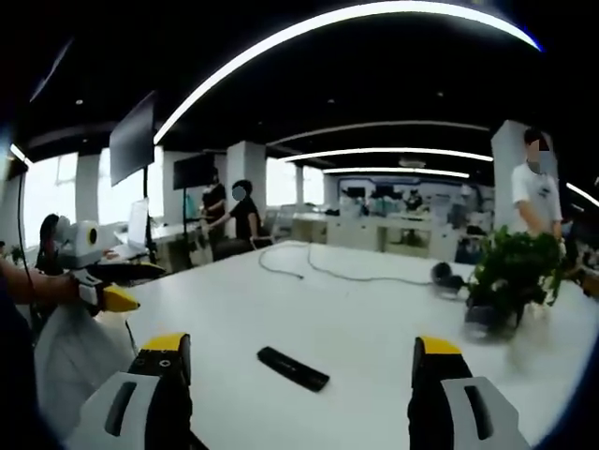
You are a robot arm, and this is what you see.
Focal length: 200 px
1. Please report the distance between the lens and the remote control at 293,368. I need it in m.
0.302m
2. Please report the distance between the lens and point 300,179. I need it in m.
4.736m
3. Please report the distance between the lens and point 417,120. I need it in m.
2.439m
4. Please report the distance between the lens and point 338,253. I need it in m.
1.120m
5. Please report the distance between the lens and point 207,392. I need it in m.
0.236m
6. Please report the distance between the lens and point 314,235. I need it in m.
3.080m
